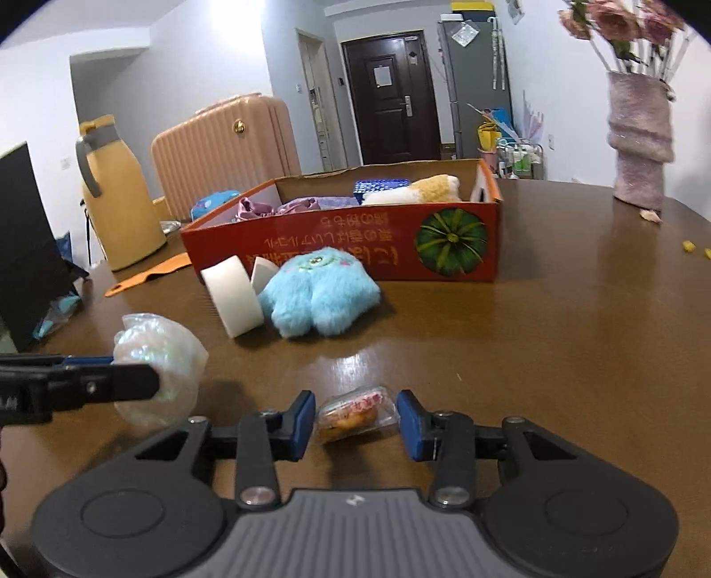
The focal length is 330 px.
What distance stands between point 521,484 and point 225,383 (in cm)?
20.4

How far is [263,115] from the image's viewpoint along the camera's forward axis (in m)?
0.515

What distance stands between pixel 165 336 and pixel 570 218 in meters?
0.472

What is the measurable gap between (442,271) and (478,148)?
9.544 ft

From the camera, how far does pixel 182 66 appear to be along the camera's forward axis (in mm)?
2168

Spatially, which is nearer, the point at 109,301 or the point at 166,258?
the point at 109,301

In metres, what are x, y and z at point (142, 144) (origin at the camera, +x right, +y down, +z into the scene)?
(-2.431, -1.998, 2.760)

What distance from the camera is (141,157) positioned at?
286.7 cm

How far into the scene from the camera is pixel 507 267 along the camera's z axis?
0.282 m

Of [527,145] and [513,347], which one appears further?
[527,145]

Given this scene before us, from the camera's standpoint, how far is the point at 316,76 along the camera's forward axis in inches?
127.05

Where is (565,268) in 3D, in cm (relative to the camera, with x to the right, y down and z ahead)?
(19.7, -4.9, 26.4)

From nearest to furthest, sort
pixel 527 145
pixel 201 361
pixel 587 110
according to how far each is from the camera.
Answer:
pixel 201 361
pixel 587 110
pixel 527 145

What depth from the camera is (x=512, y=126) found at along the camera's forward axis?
223.5 cm

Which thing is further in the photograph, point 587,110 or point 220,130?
point 587,110

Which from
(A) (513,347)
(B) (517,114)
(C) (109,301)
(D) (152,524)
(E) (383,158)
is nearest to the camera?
(D) (152,524)

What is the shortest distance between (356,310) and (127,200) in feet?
1.799

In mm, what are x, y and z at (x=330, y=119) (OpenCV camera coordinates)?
(-324, -2486, 3537)

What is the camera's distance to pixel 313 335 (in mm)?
244

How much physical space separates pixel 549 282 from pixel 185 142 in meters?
0.692

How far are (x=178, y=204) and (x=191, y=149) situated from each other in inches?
5.49

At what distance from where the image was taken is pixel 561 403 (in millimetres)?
154

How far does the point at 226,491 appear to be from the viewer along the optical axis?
0.140 metres
